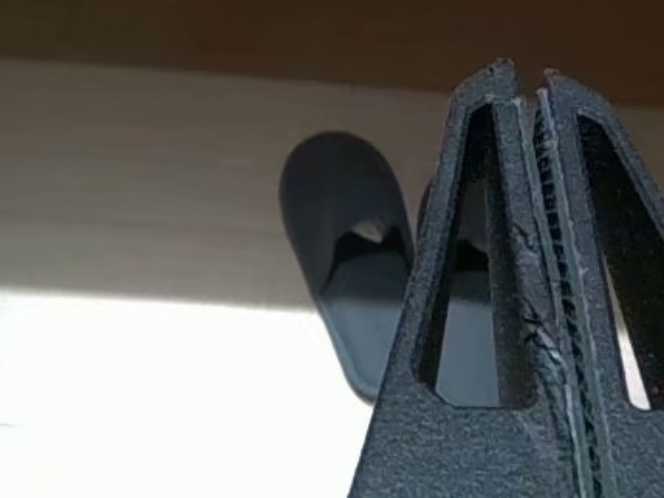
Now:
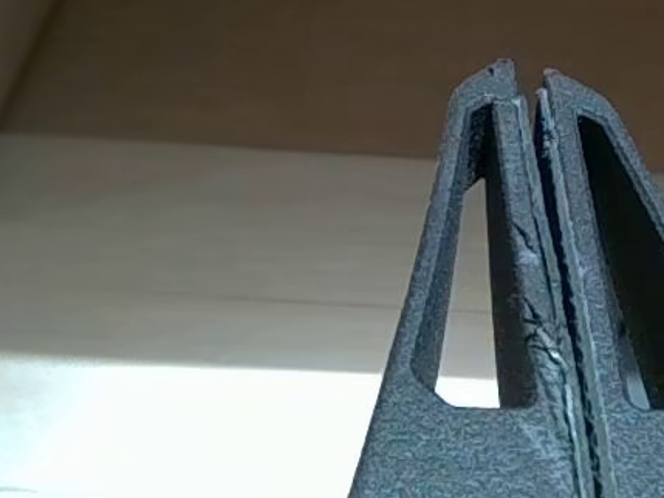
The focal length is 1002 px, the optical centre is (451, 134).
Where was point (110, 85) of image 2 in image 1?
out of view
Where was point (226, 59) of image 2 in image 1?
out of view
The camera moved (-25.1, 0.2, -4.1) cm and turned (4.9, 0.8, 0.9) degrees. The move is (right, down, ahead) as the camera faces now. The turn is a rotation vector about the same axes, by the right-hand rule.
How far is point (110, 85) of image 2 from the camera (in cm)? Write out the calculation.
Match in image 1: out of view, so can't triangulate
Estimated depth ≈ 109.7 cm
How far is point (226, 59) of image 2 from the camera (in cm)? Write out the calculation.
Match in image 1: out of view, so can't triangulate
Estimated depth ≈ 114.0 cm
